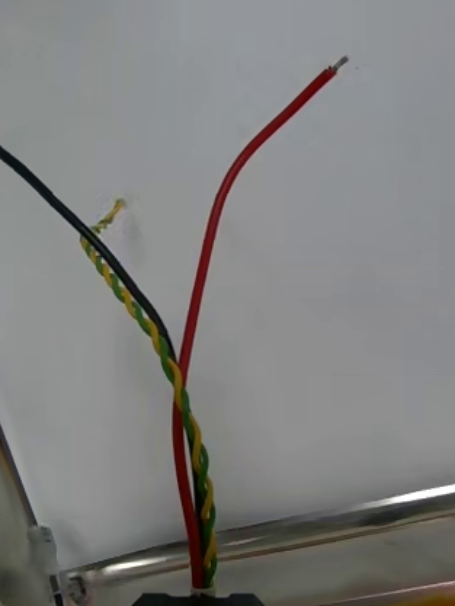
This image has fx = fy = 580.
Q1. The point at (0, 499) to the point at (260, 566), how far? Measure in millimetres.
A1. About 96 mm.

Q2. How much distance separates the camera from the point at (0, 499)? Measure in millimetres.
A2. About 198 mm.

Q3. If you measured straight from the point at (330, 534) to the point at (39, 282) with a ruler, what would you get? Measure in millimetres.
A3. About 133 mm.

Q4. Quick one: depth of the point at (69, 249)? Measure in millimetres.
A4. About 186 mm.

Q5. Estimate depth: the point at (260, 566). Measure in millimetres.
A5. About 199 mm.

